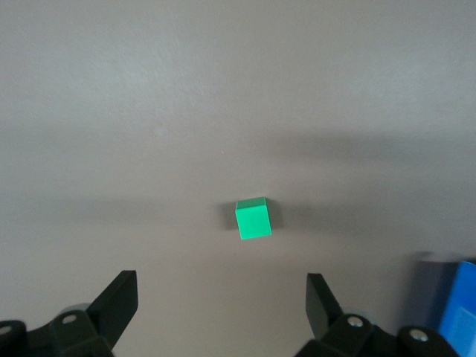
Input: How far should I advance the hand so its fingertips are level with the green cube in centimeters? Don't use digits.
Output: Fifteen centimetres
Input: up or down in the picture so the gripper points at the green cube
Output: Up
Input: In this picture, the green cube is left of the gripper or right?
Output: Right
